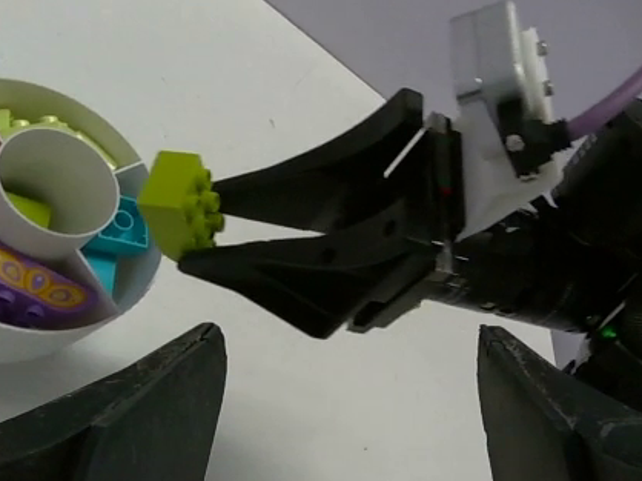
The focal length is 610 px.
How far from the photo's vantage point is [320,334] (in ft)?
0.96

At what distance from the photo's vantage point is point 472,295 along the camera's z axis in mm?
273

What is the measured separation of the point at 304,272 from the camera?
268 mm

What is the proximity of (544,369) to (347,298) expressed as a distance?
0.17 metres

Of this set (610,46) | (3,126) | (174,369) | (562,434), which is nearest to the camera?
(562,434)

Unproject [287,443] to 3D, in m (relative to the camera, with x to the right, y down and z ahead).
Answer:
(-0.028, 0.172, 0.507)

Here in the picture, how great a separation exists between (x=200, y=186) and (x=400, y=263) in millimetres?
99

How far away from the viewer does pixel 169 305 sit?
1.575ft

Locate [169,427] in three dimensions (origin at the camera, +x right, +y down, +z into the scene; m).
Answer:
(-0.027, 0.034, 0.110)

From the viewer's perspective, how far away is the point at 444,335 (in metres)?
0.73

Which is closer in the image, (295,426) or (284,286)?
(284,286)

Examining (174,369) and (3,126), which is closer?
(174,369)

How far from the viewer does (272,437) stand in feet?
1.63

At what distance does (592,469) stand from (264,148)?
58.0 centimetres

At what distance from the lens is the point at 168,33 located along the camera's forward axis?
59.1cm

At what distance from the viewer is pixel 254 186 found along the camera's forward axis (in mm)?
291

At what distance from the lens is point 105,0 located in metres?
0.55

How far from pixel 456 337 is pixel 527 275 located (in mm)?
495

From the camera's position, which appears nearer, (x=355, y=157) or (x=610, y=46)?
(x=355, y=157)

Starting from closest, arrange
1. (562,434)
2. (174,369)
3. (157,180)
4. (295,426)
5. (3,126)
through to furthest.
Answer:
(562,434) → (174,369) → (157,180) → (3,126) → (295,426)

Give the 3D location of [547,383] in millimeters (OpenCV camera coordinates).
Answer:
(38, 24, 98)

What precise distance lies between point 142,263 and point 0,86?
124mm

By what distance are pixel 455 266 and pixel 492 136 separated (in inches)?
2.26
